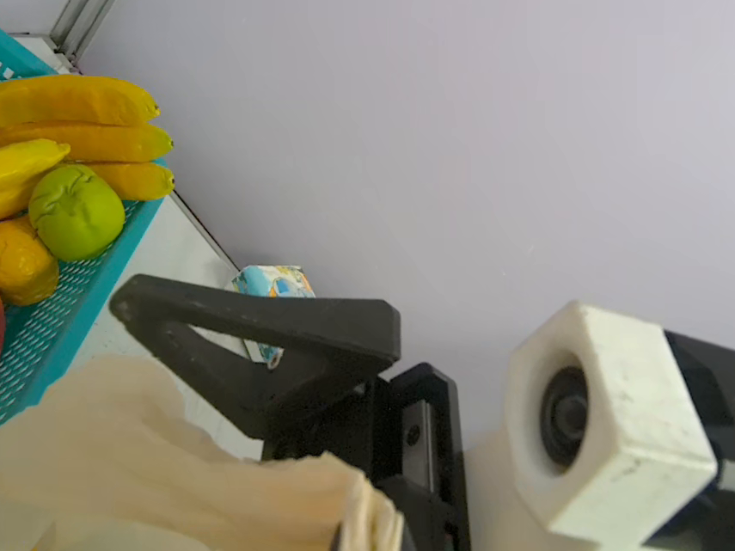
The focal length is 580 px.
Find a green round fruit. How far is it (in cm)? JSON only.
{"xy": [76, 211], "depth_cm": 43.8}
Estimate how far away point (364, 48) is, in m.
0.645
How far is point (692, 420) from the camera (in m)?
0.097
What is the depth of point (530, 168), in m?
0.622
